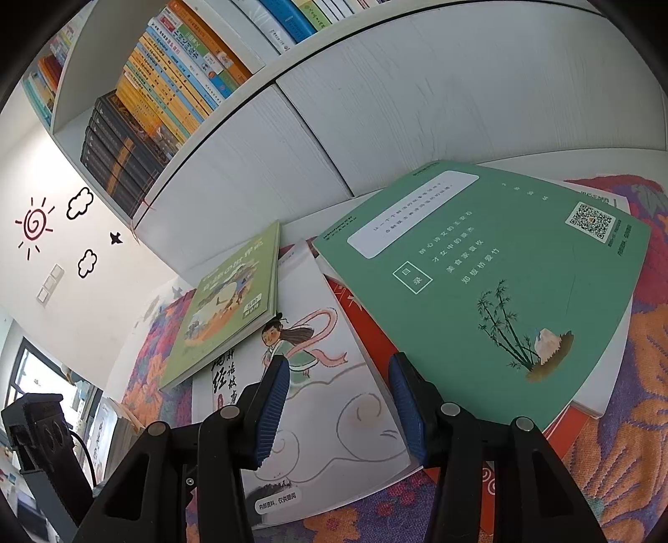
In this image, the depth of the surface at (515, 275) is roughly 10.6 cm.
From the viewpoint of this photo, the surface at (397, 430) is 10.1 cm away.
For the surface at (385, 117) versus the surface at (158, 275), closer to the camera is the surface at (385, 117).
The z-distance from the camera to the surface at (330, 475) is 10.2 cm.
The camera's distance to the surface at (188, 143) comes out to 27.6 cm.
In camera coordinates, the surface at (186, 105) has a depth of 24.7 cm.
